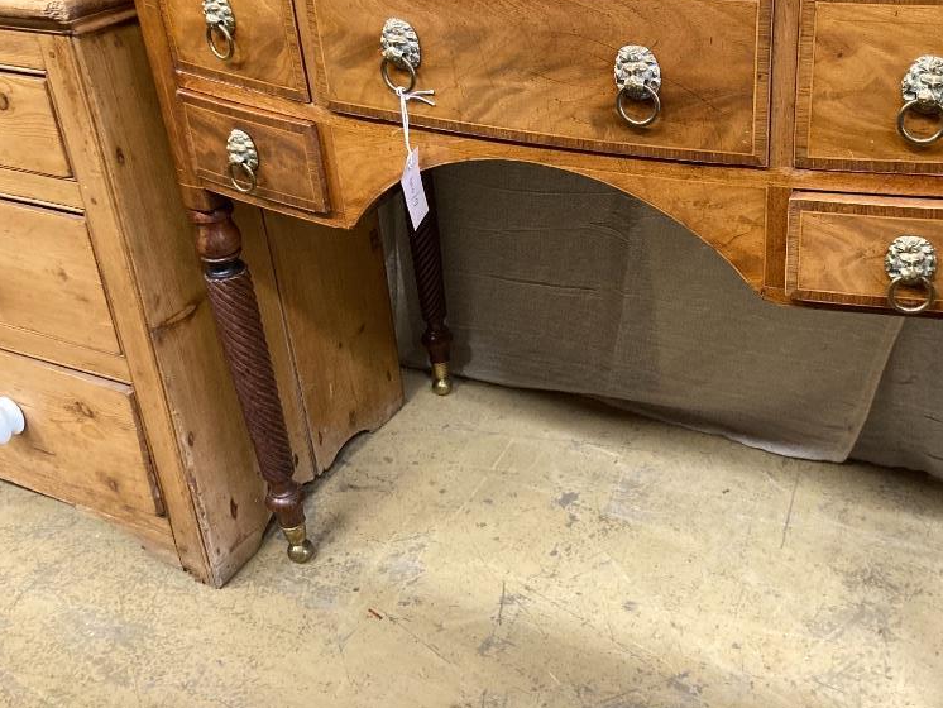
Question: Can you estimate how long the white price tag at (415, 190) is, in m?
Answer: Approx. 0.07 metres.

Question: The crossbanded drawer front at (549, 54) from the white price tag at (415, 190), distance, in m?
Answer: Approx. 0.19 metres.

